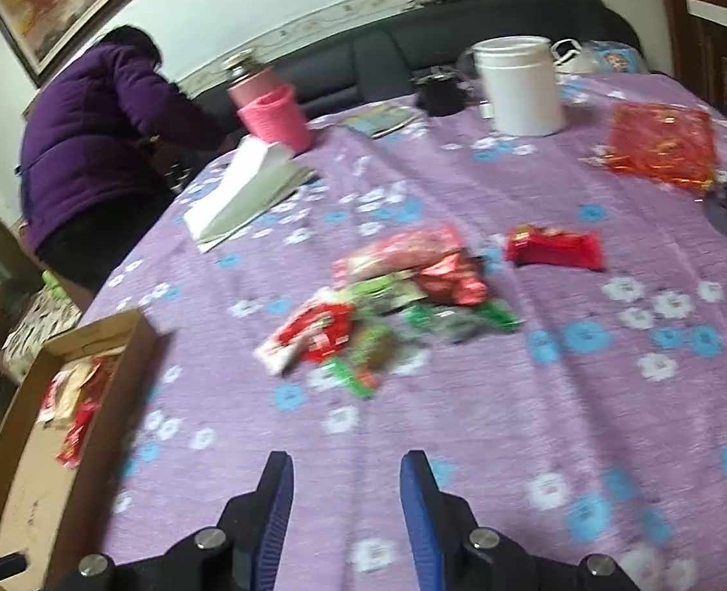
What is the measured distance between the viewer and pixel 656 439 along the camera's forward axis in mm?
145

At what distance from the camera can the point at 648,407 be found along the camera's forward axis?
158 mm

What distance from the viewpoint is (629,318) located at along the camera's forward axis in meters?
0.198

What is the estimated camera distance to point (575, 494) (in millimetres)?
144

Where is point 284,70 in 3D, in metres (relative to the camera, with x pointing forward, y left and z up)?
(1.417, 0.302, 0.934)

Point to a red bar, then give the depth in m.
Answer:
(554, 248), 0.242 m

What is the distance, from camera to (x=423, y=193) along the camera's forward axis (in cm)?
33.6

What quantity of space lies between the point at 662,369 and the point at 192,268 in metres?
0.450

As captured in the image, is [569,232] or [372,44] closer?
[569,232]

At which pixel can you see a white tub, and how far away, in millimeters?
(520,85), 350 millimeters

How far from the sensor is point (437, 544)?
0.231 ft

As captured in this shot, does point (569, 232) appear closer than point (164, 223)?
Yes

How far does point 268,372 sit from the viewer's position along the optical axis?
0.887 ft

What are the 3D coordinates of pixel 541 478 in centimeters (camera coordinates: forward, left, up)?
(15.7, -8.4, -8.1)

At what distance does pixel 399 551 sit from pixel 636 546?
4.35 inches

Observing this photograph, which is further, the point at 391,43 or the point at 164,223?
the point at 391,43

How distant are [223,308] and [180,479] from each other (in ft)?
0.541

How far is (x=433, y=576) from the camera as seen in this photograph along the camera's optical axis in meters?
0.065

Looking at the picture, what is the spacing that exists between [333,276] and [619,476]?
247 millimetres
